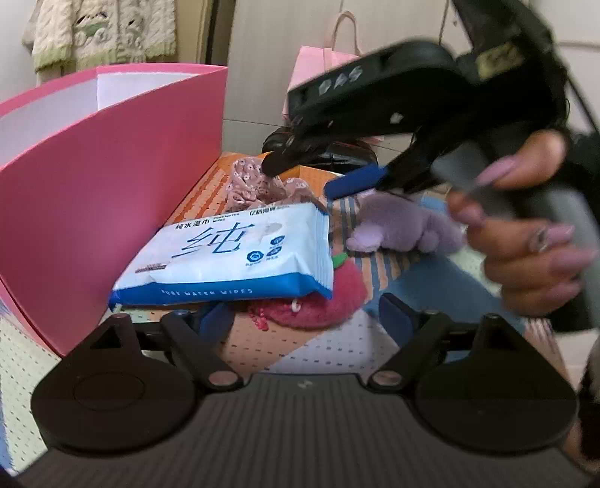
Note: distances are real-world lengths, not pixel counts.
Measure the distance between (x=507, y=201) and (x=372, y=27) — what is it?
2.999 feet

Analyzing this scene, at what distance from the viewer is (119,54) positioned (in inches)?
24.25

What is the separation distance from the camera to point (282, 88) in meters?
0.872

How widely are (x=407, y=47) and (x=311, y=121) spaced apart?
0.059 metres

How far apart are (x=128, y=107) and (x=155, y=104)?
3.0 cm

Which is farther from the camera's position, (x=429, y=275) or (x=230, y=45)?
(x=230, y=45)

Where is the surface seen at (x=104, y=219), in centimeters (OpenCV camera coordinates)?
(-11.0, -0.7, 12.7)

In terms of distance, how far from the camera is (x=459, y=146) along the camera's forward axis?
4.52 inches

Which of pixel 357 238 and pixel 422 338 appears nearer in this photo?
pixel 422 338

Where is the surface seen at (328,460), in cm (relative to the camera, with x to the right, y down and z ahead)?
(0.4, 3.8, 3.5)

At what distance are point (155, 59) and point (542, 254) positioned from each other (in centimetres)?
119.5

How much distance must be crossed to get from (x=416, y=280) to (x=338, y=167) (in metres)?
0.622

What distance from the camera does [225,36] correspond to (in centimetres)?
76.4

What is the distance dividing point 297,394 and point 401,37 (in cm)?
101.3

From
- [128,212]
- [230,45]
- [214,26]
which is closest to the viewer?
[128,212]

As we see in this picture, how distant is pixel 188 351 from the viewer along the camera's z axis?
0.232 feet

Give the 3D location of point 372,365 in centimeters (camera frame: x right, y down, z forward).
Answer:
(4.0, 7.7, 14.7)

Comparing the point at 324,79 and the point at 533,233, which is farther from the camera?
the point at 324,79

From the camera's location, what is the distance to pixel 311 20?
0.722 metres

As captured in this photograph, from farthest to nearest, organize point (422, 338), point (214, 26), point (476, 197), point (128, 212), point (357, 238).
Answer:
1. point (214, 26)
2. point (357, 238)
3. point (128, 212)
4. point (476, 197)
5. point (422, 338)

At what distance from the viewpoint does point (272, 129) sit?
96.2 cm

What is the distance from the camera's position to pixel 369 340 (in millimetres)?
161

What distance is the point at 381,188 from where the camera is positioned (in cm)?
20.9
